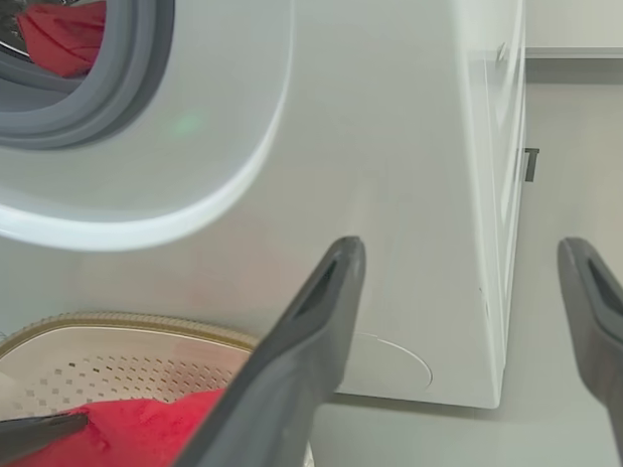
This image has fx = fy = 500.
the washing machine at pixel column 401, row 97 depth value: 0.206 m.
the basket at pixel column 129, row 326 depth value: 0.433 m.
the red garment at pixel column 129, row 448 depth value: 0.384 m.
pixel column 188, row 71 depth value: 0.261 m.
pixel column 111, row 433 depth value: 0.388 m.
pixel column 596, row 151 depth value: 0.600 m.
